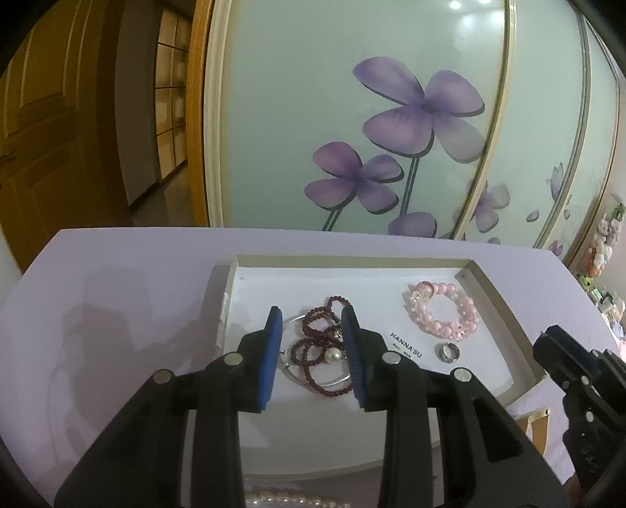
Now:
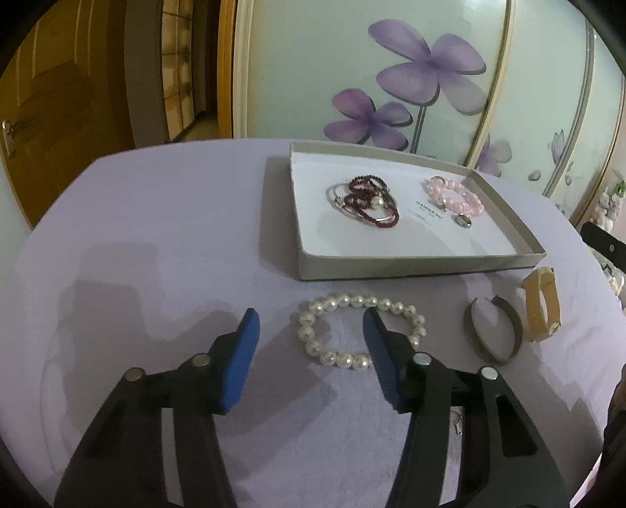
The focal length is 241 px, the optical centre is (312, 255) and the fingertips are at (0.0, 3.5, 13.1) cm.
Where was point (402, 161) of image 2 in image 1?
[379, 266]
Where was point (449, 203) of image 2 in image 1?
[435, 327]
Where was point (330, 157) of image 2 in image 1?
[283, 270]
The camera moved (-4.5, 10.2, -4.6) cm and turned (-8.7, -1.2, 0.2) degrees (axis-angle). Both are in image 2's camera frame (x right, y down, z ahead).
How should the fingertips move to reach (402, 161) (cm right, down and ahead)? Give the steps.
Match in image 1: (379, 266)
Lens distortion: too large to triangulate
Depth by eye ≈ 29.8 cm
Right of the camera ≈ 12.5 cm
Down from the camera ≈ -13.0 cm
Offset = (right, down, depth) - fingertips = (12.5, -13.0, 29.8) - (0.0, 3.5, 13.1) = (12.5, -16.5, 16.7) cm
If I closed now, would that point be between the fingertips? no
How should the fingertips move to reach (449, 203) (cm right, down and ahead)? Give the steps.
Match in image 1: (435, 327)
Lens distortion: too large to triangulate
Depth by eye ≈ 25.5 cm
Right of the camera ≈ 16.8 cm
Down from the camera ≈ -6.4 cm
Offset = (right, down, depth) - fingertips = (16.8, -6.4, 25.5) - (0.0, 3.5, 13.1) = (16.8, -9.9, 12.4) cm
If I closed now, would that point be between the fingertips? no
